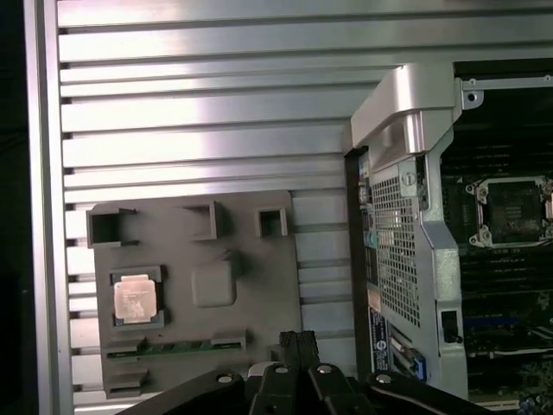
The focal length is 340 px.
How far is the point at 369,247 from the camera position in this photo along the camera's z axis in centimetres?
34.8

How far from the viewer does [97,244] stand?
0.333m

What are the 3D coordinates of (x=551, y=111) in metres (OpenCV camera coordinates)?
(0.247, -0.090, 0.303)

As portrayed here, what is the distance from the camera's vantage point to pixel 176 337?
0.369 meters

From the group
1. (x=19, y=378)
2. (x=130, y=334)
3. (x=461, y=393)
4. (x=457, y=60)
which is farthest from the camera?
(x=19, y=378)

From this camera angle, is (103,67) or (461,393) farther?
(103,67)

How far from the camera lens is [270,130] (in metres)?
0.384

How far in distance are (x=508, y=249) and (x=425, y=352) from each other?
0.208m

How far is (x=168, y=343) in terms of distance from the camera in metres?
0.367

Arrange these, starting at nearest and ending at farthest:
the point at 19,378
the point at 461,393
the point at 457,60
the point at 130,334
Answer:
the point at 461,393 < the point at 130,334 < the point at 457,60 < the point at 19,378

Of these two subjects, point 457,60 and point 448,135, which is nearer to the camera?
point 448,135

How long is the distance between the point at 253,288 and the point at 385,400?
276mm

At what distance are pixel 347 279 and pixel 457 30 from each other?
1.025 ft

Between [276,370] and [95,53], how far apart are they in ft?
1.346

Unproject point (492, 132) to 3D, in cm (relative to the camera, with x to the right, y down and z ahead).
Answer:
(23.6, -8.6, 36.8)

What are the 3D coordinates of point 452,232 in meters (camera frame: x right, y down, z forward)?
(0.189, 0.021, 0.364)

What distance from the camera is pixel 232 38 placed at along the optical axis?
385mm

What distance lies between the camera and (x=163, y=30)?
38.4cm

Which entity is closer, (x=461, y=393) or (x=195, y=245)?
(x=461, y=393)

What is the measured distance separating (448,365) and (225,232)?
0.241 metres

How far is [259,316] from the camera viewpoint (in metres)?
0.372

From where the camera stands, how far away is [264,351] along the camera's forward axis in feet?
1.217

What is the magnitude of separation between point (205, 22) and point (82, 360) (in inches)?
15.78
